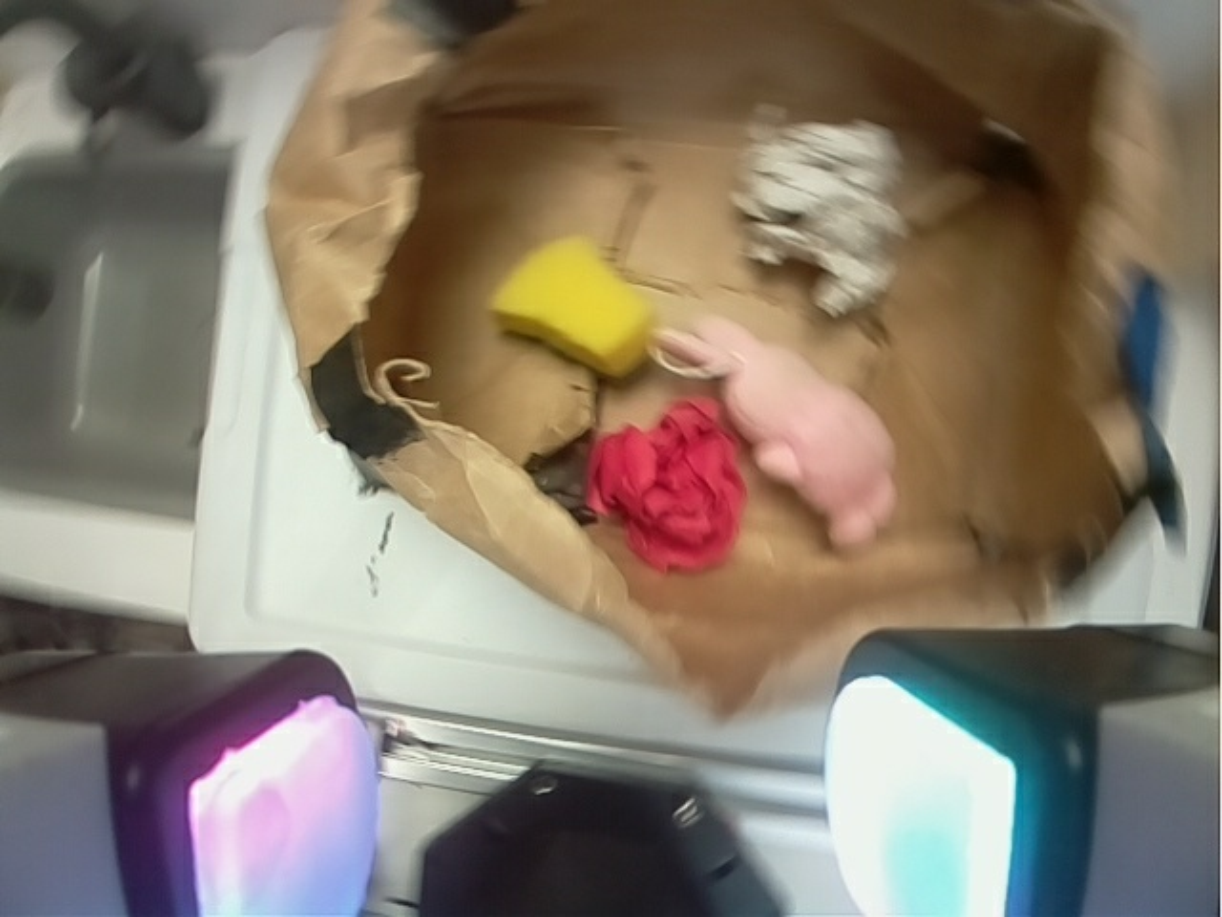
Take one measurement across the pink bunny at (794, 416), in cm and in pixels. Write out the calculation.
True size ≈ 10.2 cm
Edge pixels: (702, 319), (890, 517)
Apparent size = sqrt((890 - 702)^2 + (517 - 319)^2) = 273 px
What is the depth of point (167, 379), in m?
0.367
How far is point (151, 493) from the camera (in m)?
0.308
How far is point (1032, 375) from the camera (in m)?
0.238
